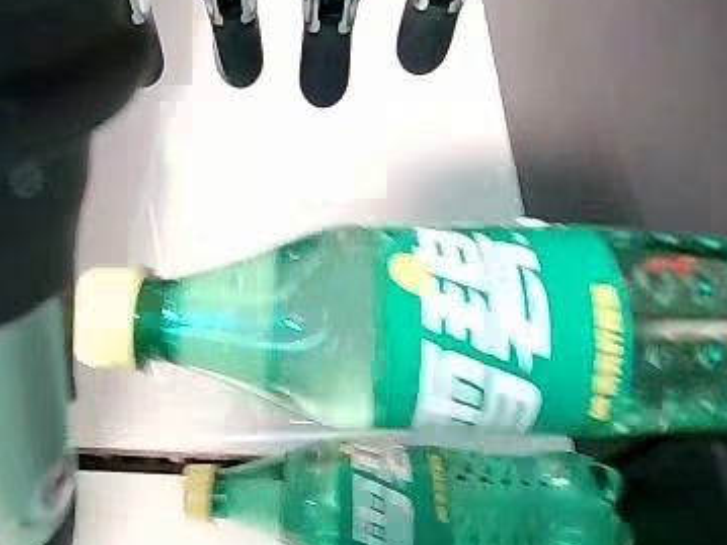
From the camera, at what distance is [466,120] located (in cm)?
59.7

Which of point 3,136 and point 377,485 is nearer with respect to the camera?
point 3,136

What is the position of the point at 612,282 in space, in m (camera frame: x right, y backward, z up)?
(0.061, -0.181, -0.002)

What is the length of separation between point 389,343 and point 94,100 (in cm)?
11.8

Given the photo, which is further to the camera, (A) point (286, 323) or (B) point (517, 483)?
(B) point (517, 483)

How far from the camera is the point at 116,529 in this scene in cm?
38.3

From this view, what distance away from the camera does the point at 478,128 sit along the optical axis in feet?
1.95

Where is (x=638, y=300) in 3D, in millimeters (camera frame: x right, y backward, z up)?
(68, -182, -7)

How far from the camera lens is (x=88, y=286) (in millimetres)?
167

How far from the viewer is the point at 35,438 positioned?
0.07 metres

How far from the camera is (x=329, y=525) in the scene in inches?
13.76

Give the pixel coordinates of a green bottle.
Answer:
(521,351)

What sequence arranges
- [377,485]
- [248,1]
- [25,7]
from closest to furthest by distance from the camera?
[25,7], [248,1], [377,485]

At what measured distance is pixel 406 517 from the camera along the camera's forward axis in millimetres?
355

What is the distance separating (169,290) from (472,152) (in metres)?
0.45

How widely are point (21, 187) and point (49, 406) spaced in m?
0.03

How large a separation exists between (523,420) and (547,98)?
38.8cm

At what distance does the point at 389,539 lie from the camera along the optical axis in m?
0.35
